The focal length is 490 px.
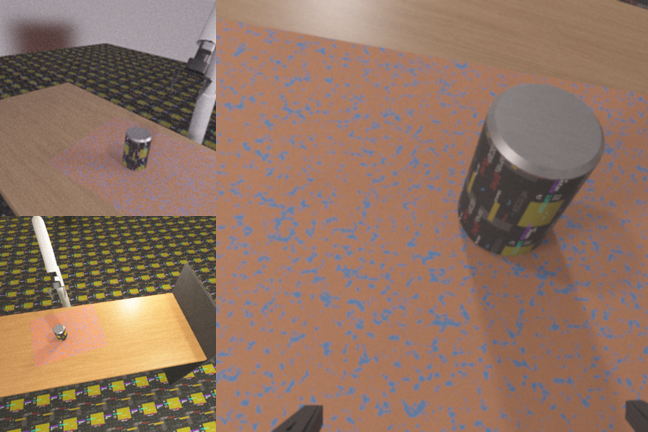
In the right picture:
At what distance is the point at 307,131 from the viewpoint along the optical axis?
0.399 meters

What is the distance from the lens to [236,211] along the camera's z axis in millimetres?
355

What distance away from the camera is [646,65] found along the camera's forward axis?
19.60 inches

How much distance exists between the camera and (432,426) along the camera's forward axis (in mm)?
299

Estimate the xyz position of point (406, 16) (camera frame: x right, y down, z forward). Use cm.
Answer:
(-2.5, -19.8, 48.5)

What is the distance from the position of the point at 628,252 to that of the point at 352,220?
0.712 feet

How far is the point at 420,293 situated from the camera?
34.1 centimetres

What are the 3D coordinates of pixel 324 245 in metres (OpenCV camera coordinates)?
(-0.076, 0.021, 0.350)

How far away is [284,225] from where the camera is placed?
354mm

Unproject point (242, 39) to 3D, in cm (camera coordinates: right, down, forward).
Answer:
(-16.7, -15.5, 43.9)

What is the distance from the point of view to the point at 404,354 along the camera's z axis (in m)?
0.318

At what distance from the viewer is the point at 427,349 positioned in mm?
322

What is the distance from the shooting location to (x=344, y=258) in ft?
1.138
